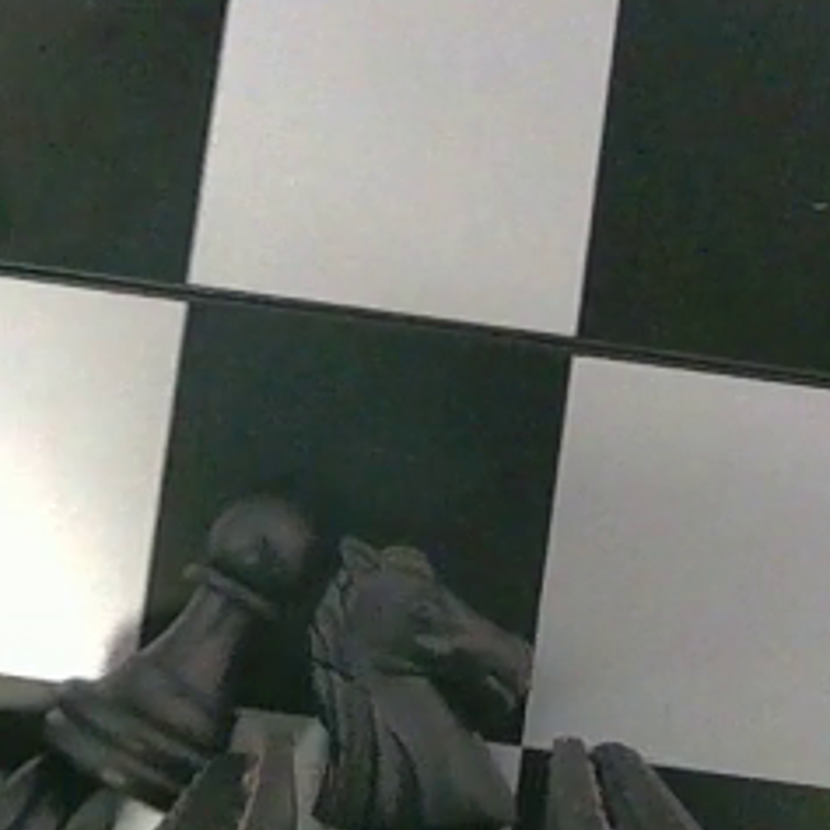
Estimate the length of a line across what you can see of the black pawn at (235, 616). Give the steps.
Real size ≈ 2.4 cm
Edges: (93, 772), (313, 532)
Size in the image = sqrt((313 - 93)^2 + (772 - 532)^2) = 326 px
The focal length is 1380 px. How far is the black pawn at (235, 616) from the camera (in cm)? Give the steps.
Distance = focal length * real size / size in the image = 1380 * 2.4 / 326 = 10.2 cm
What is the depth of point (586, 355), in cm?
11.1
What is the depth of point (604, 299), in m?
0.111
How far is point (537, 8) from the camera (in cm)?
11.2
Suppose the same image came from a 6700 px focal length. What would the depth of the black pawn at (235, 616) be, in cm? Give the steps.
Distance = focal length * real size / size in the image = 6700 * 2.4 / 326 = 49.3 cm
